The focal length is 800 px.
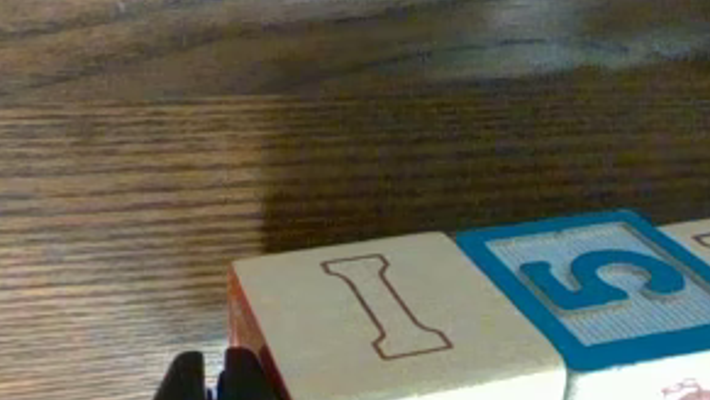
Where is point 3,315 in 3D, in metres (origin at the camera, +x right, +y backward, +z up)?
(-0.048, -0.105, -0.016)

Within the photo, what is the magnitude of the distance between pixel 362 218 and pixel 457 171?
1.6 cm

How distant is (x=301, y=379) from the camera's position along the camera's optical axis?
0.288 feet

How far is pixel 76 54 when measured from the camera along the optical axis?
9.0cm

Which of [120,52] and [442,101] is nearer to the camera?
[120,52]

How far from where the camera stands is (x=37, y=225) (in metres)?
0.100

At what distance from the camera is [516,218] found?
0.130m

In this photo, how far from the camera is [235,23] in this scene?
0.096 m

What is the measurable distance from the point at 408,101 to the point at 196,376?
0.159 feet

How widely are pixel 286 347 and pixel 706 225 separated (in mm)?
72

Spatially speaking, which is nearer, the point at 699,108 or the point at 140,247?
the point at 140,247

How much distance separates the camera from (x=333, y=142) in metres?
0.111

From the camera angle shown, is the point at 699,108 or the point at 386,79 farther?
the point at 699,108

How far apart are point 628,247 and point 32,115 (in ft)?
0.268

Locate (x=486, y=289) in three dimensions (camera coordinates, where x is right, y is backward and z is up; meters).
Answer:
(0.016, -0.105, -0.011)

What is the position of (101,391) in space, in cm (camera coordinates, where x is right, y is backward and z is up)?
(-3.8, -11.8, -2.9)

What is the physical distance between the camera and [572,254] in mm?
114

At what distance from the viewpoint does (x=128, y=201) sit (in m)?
0.103

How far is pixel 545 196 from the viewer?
13.1 cm

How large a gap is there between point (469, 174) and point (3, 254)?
68mm

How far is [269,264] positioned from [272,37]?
29 millimetres
